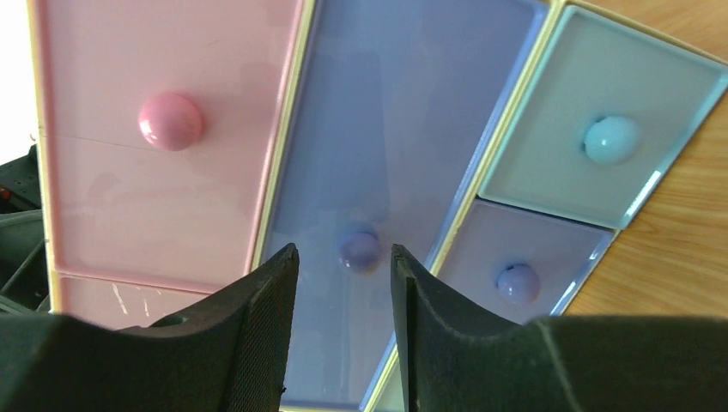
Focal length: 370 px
Operator: distance the purple knob at (360,249) and the pink drawer at (164,172)
(in inches)
Robot: 3
Operator: If I'm looking through this camera, how far away is the pink drawer? (in inches)
Robot: 5
Operator: Estimate depth: the purple knob. (in inches)
Robot: 6
